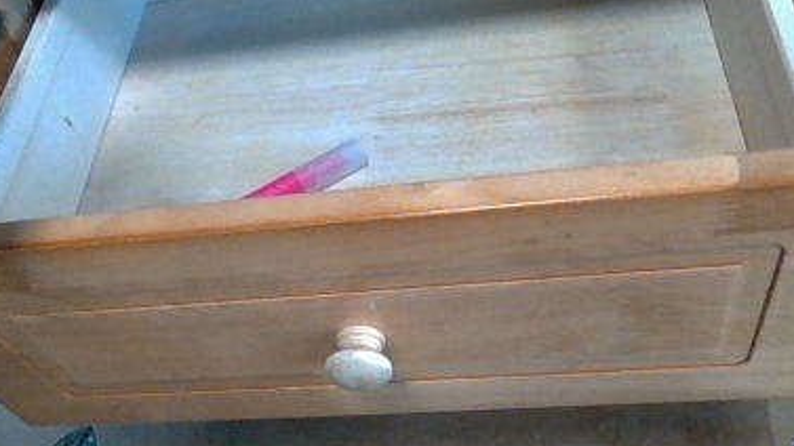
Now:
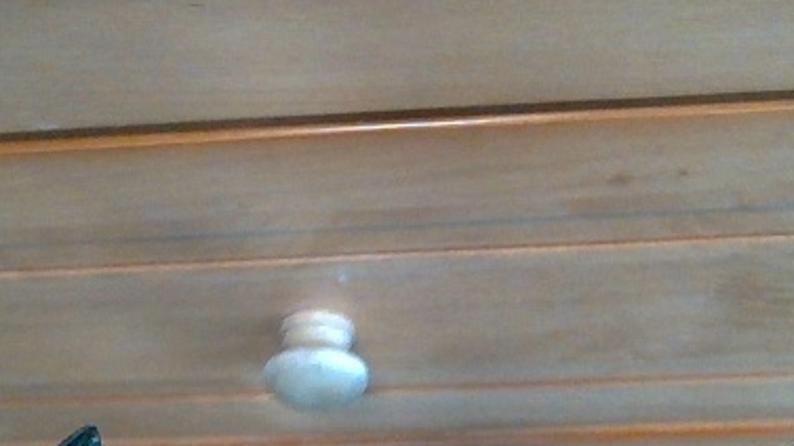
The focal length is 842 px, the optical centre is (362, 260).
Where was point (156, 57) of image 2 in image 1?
out of view
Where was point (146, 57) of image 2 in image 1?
out of view
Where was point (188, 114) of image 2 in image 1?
out of view
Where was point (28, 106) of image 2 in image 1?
out of view
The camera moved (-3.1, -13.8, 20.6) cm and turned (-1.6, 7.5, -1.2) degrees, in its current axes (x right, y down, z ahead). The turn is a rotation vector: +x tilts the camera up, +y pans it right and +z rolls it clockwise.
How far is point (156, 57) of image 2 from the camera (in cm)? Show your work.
Same point in image 1: out of view, so can't triangulate
Estimated depth ~ 13.0 cm
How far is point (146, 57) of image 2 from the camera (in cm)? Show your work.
Same point in image 1: out of view, so can't triangulate
Estimated depth ~ 13.0 cm
